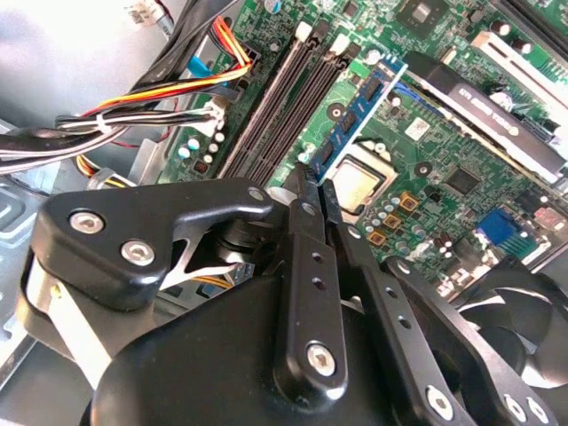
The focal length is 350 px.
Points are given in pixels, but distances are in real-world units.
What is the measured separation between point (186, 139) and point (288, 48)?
3.57 inches

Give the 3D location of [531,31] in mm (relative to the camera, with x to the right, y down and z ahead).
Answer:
(135, -97, 189)

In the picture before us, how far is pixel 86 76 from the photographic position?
0.235m

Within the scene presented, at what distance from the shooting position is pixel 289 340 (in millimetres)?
66

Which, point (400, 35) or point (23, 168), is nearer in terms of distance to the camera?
point (23, 168)

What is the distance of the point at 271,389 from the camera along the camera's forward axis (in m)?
0.063

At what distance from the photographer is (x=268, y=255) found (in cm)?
11.6

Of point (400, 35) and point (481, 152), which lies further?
point (481, 152)

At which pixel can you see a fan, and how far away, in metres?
(519, 306), 0.207 metres

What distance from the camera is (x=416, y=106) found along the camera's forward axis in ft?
0.732

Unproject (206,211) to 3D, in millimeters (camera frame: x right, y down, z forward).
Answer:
(-21, 0, 98)

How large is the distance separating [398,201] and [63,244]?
223 millimetres

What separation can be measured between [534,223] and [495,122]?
124mm

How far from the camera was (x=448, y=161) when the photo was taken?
242 millimetres

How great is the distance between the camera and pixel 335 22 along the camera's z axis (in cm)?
20.0

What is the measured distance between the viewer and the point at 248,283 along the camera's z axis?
0.086 m
